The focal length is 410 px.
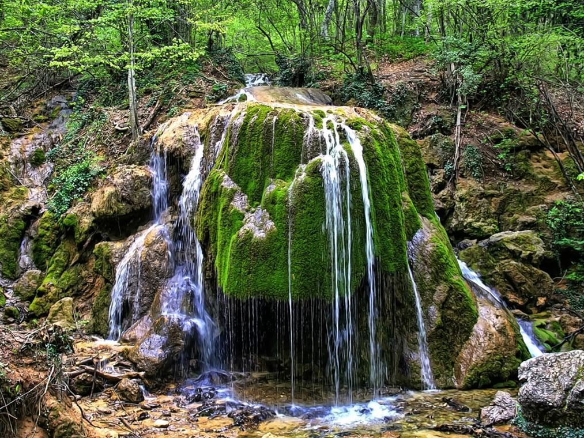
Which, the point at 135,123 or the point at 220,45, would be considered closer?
the point at 135,123

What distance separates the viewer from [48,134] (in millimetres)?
13787

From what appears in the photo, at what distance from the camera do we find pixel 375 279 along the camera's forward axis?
6858mm

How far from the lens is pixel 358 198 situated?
22.2ft

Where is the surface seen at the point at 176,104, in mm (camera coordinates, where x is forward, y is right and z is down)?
(13461, -3821, -3792)

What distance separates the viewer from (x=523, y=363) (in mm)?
5518

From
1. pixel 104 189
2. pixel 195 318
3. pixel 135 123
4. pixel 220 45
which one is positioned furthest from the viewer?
pixel 220 45

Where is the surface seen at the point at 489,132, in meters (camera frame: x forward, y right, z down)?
(12.32, 5.97, -2.63)

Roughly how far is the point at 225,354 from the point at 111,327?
2892 millimetres

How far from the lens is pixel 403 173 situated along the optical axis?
27.5 ft

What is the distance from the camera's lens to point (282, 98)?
11.5 meters

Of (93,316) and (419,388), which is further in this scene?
(93,316)

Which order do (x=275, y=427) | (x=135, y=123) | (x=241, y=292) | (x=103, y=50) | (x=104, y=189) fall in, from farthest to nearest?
(x=103, y=50) > (x=135, y=123) > (x=104, y=189) > (x=241, y=292) > (x=275, y=427)

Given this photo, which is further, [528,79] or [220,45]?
[220,45]

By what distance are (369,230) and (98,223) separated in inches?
269

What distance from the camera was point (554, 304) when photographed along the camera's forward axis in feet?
29.4

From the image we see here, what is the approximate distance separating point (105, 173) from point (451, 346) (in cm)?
975

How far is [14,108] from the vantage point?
14.4m

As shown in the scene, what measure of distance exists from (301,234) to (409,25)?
652 inches

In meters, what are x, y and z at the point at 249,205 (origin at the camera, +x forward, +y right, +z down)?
(7.18, -0.74, -0.24)

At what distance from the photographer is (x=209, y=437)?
16.4 ft

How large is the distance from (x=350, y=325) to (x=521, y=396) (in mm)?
2537

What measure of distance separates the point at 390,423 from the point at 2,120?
14.8m
